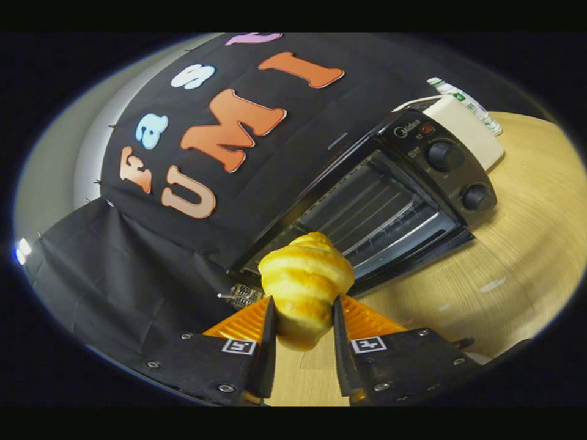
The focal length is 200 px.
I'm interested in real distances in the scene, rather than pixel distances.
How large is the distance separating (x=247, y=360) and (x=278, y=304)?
0.216ft

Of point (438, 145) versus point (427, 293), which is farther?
point (427, 293)

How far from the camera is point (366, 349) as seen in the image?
58mm

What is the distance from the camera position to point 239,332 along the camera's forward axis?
0.08 meters

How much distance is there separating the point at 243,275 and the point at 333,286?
19.0cm

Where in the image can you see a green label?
[467, 101]

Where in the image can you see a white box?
(473,131)

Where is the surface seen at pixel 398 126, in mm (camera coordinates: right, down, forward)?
(82, -86, 122)

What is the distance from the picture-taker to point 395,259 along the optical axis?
218 millimetres

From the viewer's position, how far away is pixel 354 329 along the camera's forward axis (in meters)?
0.08

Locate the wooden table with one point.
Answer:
(525, 244)

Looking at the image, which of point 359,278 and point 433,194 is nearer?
point 433,194

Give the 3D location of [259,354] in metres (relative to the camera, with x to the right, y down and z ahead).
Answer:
(-0.016, 0.068, 0.066)

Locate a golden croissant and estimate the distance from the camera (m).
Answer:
(305, 275), 0.128 m

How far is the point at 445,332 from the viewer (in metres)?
0.11

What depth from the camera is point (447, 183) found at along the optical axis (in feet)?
0.45

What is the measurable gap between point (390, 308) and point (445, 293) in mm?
79

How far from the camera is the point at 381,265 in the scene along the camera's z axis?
23.2cm

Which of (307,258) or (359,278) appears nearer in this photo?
(307,258)

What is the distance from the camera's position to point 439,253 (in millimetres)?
178

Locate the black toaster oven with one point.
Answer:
[372,208]

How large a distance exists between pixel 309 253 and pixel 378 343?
0.09m
